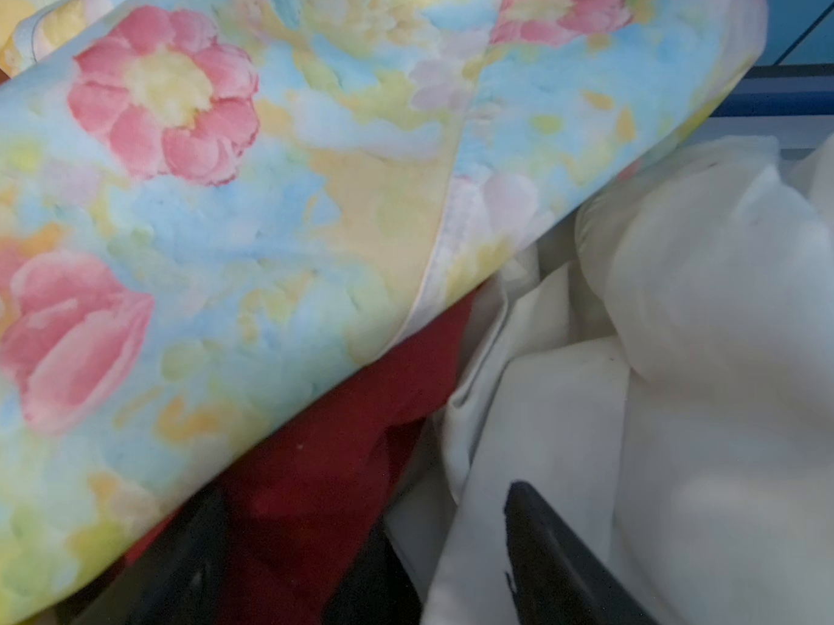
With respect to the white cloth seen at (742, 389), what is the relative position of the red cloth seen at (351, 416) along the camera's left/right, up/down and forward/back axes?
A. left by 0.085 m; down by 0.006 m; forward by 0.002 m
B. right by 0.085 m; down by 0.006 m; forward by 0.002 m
A
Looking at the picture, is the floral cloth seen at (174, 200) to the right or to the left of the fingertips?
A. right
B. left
B
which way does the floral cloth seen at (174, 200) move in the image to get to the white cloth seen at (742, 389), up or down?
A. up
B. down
B
